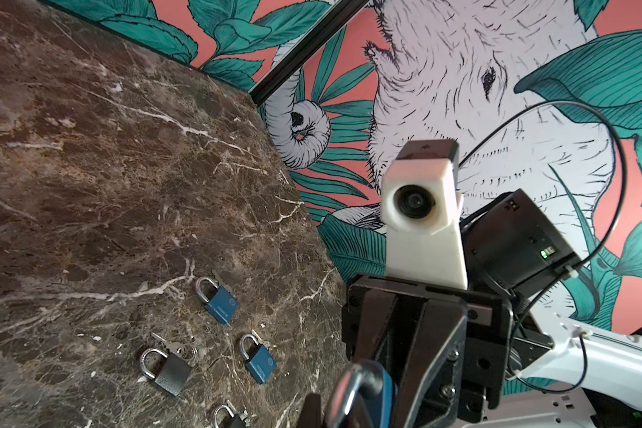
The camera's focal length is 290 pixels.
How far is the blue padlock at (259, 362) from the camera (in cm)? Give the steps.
Real size ≈ 6.4 cm
Opposite edges: (242, 336), (269, 377)
Apparent size = sqrt((269 - 242)^2 + (377 - 336)^2) = 49 px
Depth = focal length * real size / apparent size = 290 * 6.4 / 49 = 37.9 cm
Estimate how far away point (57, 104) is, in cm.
32.3
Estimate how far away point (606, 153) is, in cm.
54.5
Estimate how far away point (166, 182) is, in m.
0.403
